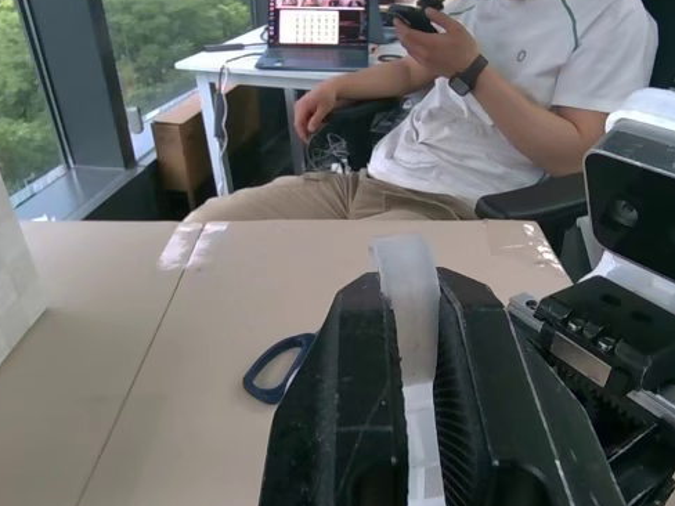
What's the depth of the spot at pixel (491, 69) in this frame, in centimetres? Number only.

85.1

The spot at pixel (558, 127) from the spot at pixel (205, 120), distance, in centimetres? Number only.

65.2

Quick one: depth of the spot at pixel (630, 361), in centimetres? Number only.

13.6

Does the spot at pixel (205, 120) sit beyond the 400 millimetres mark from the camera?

Yes

